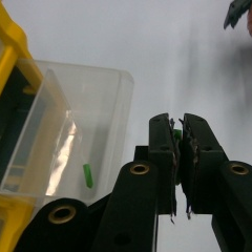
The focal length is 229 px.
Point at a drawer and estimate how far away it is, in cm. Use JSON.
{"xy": [105, 105], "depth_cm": 26.3}
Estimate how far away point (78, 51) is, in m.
0.351
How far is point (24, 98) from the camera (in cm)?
26.6
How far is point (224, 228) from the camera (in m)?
0.072
